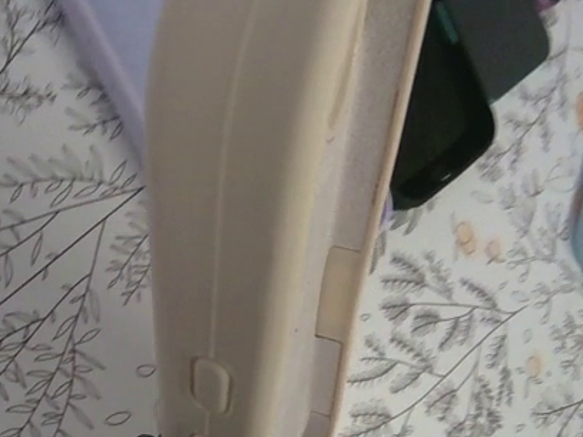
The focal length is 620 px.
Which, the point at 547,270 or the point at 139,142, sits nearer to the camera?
the point at 139,142

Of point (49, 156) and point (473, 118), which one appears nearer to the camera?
point (49, 156)

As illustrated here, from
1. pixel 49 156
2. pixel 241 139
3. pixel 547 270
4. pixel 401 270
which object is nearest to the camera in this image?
pixel 241 139

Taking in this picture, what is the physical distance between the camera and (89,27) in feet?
0.578

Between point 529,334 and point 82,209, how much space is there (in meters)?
0.210

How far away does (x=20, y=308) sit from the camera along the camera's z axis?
153 mm

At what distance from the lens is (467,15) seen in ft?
0.935

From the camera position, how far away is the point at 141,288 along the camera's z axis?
176 millimetres

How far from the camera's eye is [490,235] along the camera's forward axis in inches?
11.17

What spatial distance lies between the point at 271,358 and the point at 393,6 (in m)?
0.065

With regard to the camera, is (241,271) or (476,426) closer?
(241,271)

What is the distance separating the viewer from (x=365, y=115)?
0.362 ft

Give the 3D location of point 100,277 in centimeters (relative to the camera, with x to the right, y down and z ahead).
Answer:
(-5.4, 1.6, 16.8)

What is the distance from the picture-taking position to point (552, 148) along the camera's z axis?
1.069 ft

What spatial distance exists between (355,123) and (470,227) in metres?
0.179

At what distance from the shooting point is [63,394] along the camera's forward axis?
0.513 ft

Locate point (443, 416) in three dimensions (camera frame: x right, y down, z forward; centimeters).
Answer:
(5.7, 7.6, 24.8)

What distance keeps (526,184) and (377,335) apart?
0.400ft

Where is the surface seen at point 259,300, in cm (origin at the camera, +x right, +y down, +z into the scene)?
(-0.3, 0.7, 5.7)

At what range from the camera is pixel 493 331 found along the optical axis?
275 mm

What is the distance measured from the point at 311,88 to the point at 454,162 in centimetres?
22.6

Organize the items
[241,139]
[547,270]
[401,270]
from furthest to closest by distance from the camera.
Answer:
[547,270] > [401,270] > [241,139]
